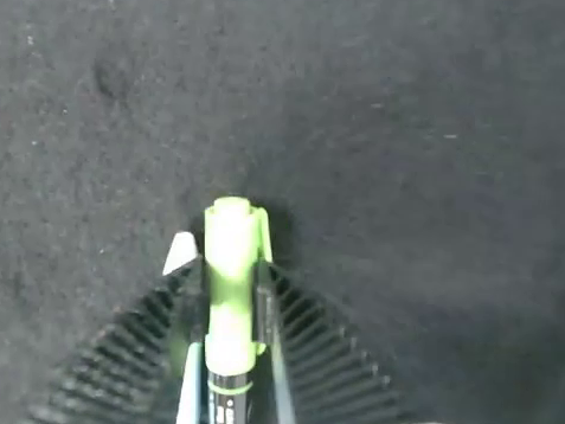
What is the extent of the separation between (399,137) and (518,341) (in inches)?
2.44

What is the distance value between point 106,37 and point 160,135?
25 millimetres

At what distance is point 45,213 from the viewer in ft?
0.431

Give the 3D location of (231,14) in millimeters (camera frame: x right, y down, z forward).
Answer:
(-11, -44, 118)

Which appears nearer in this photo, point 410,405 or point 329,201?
point 410,405

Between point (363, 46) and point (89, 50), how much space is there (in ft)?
0.203

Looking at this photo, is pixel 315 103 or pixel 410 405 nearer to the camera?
pixel 410 405

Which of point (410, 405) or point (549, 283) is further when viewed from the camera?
point (549, 283)

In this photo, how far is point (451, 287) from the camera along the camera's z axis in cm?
13.7

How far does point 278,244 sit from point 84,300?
0.053m

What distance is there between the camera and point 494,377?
0.144 metres

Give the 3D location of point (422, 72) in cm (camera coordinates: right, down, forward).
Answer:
(3.1, -3.1, 12.2)

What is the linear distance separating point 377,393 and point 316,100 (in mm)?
66

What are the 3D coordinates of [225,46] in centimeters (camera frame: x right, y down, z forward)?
(-1.3, -3.7, 12.0)

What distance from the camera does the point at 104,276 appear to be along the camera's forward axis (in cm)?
13.6

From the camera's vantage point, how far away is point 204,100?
0.124m

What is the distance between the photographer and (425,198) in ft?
0.429

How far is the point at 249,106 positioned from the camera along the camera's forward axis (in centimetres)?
12.4

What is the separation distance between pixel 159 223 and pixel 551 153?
0.094 m

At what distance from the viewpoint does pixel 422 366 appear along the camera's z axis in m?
0.143

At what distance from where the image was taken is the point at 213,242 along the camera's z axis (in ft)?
0.393
